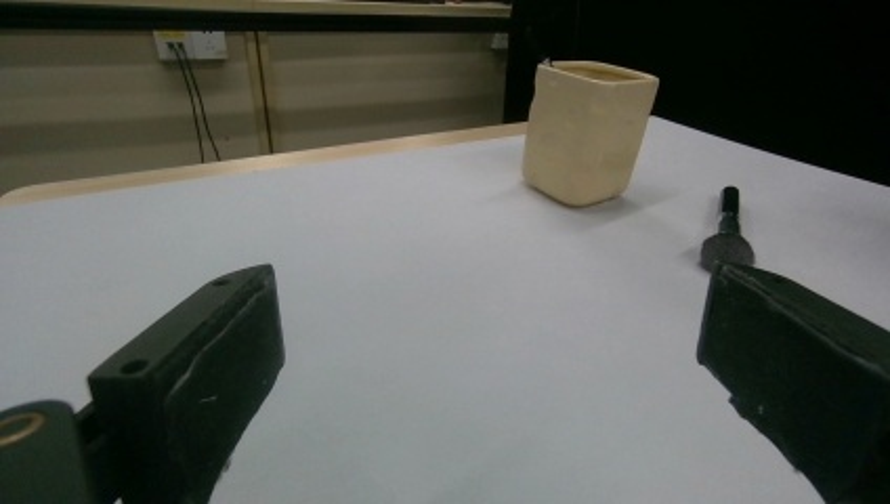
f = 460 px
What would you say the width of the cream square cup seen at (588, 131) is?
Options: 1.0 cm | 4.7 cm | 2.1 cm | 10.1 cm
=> 10.1 cm
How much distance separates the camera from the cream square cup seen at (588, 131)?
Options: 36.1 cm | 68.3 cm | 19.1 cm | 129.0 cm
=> 36.1 cm
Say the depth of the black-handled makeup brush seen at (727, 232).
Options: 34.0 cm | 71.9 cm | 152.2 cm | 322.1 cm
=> 34.0 cm
